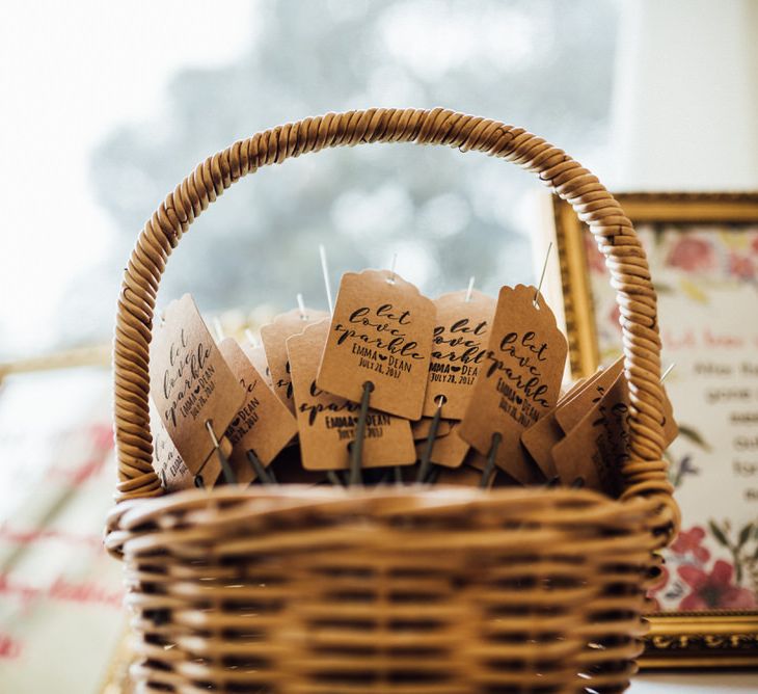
Input: How far do you reckon the wicker basket at [388, 541] is from the kraft paper tag at [515, 378]?
Output: approx. 135 millimetres
Input: Who's farther from the camera here, the kraft paper tag at [515, 378] or the wicker basket?
Output: the kraft paper tag
Input: How far does the camera sit from the surface at [253, 517]?
Output: approx. 385 millimetres
Input: Could you check if the surface at [179, 367] is closer to the camera than 900 millimetres?
Output: yes
Input: Distance, the surface at [253, 517] to the surface at [179, 367]?
Output: approx. 140 millimetres
Input: Give me the range from the camera to the surface at [757, 498].
Output: approx. 607 millimetres
Input: What's the depth to the surface at [718, 347]?
Output: approx. 632 millimetres
